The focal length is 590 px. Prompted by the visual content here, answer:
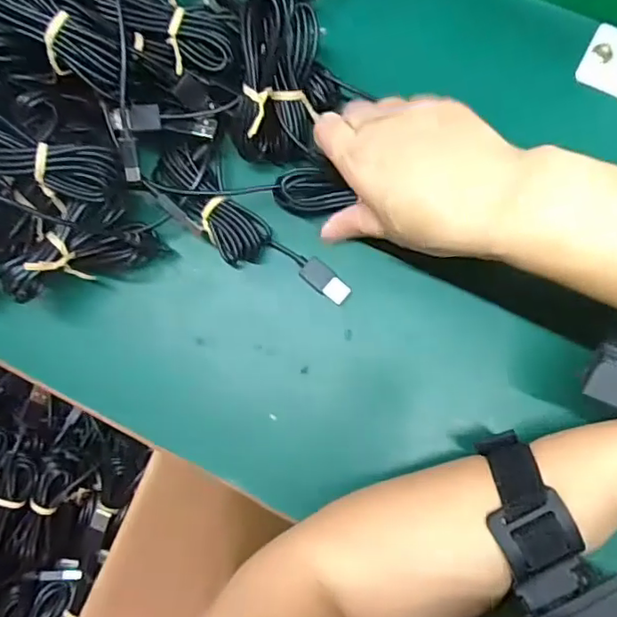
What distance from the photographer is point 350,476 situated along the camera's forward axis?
1.113 ft

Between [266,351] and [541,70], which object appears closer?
[266,351]

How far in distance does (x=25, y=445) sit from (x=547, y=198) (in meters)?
0.374

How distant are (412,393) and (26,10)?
0.944ft

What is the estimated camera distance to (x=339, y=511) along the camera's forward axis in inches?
10.94

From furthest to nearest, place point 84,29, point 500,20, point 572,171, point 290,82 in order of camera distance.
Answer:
point 500,20
point 290,82
point 84,29
point 572,171

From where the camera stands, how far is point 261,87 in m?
0.334

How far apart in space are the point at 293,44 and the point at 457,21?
14.5 cm

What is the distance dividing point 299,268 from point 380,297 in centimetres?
5.1

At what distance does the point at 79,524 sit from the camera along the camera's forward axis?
45.0cm

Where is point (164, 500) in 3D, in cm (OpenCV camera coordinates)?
(-9.4, 12.5, 38.0)

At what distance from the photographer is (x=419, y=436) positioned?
344 millimetres

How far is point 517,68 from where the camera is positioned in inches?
16.88

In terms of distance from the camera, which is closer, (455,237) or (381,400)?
(455,237)

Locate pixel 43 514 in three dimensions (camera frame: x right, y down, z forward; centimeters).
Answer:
(-19.4, 15.1, 42.6)

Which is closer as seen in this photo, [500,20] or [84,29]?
[84,29]

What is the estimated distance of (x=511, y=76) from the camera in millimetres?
435

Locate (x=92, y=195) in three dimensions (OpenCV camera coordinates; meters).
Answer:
(-0.120, -0.063, 0.327)

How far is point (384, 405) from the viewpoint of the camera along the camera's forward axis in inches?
13.59

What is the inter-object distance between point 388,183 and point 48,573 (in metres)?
0.386

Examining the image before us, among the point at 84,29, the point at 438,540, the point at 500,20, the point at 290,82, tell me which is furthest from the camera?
the point at 500,20

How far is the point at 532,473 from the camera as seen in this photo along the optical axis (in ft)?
0.910

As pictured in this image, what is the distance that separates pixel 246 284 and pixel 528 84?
0.841 ft
